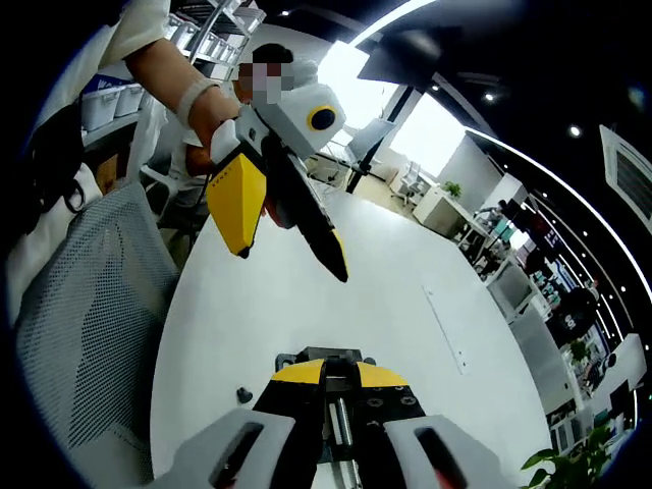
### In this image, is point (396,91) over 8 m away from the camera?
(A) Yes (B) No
B

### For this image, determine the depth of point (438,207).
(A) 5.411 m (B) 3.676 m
B

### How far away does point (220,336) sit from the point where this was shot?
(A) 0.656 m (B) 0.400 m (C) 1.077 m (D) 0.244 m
D

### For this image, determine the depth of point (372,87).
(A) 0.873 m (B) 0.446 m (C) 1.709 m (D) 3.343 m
D

